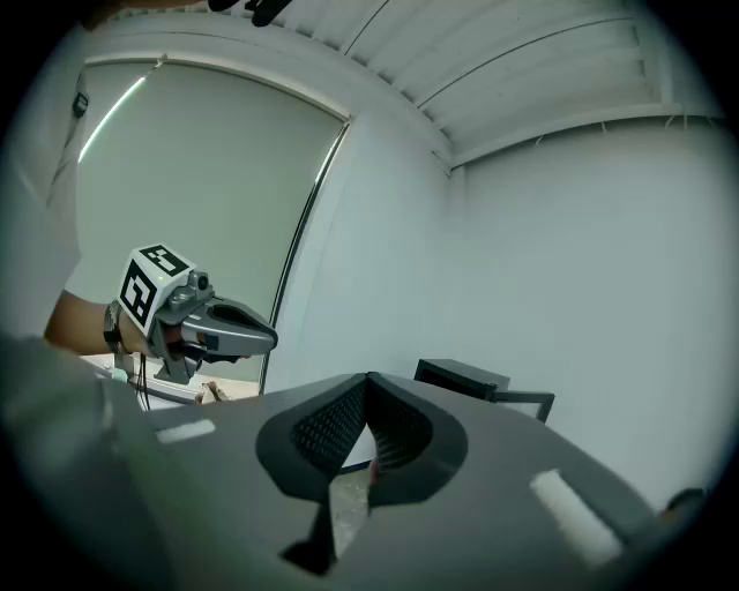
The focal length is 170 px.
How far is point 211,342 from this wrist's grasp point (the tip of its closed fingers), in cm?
16.0

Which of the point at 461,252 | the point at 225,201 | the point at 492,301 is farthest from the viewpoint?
the point at 461,252

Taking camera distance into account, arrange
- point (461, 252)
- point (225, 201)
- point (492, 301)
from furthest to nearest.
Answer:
1. point (461, 252)
2. point (492, 301)
3. point (225, 201)

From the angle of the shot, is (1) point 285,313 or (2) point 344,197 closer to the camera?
(1) point 285,313

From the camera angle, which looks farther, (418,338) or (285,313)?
(418,338)

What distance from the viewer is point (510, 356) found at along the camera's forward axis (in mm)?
785

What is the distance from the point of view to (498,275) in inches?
37.53

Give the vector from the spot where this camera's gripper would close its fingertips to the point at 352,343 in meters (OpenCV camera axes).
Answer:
(-0.089, 0.229, 0.826)

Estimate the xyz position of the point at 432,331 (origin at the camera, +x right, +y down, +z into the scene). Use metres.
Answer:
(0.459, 0.294, 1.229)

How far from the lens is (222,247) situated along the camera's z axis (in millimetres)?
698

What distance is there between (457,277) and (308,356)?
1.09 meters

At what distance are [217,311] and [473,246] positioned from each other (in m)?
1.38

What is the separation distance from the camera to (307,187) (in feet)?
2.88

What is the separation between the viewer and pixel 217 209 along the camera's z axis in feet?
2.16

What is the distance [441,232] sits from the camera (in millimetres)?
1303

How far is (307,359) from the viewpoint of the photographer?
0.81 meters

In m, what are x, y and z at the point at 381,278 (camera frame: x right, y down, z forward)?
(0.067, -0.078, 1.014)

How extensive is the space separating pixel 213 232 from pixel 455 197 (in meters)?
1.70

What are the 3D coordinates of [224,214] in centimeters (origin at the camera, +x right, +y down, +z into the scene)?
(-72.9, -39.1, 68.2)

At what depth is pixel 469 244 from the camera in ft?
3.80

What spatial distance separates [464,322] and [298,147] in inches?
59.54

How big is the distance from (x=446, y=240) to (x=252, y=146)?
1.47m

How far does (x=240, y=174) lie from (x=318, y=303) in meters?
0.81

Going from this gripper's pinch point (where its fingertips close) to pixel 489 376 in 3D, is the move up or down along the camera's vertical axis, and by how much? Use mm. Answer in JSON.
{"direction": "down", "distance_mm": 359}

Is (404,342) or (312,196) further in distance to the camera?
(404,342)

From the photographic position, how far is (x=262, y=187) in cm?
76.0

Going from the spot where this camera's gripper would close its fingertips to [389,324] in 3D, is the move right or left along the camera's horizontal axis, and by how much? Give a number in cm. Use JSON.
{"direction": "right", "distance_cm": 12.7}
